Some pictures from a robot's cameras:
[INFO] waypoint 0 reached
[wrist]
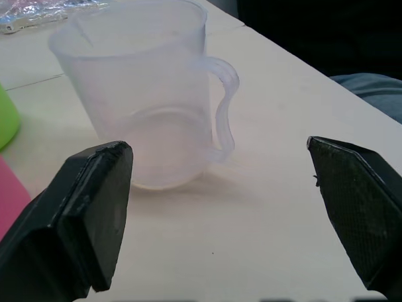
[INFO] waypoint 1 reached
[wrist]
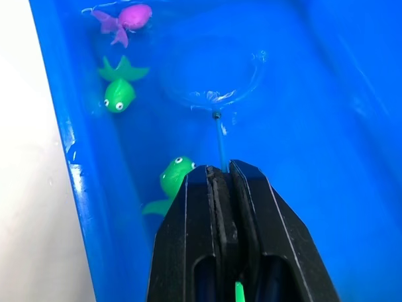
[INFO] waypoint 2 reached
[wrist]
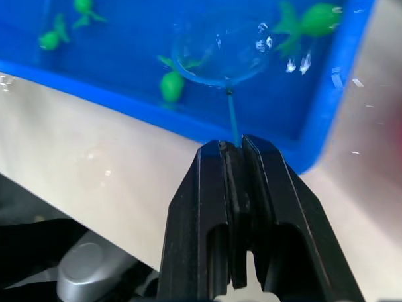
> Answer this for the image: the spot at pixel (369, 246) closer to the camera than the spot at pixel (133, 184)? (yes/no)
Yes.
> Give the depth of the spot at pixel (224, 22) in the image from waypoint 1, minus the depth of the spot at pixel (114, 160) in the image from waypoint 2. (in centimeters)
-8.3 cm.
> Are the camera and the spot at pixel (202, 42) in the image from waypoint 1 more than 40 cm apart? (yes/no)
No.
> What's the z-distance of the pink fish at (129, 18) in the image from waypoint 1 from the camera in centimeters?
18.4 cm.
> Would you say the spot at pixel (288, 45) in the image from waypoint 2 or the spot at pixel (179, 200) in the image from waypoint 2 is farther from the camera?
The spot at pixel (288, 45) in the image from waypoint 2.
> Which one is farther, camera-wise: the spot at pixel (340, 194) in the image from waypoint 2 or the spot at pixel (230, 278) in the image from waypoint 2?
The spot at pixel (340, 194) in the image from waypoint 2.
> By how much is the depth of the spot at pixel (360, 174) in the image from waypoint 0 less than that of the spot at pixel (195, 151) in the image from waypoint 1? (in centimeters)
9.2 cm.
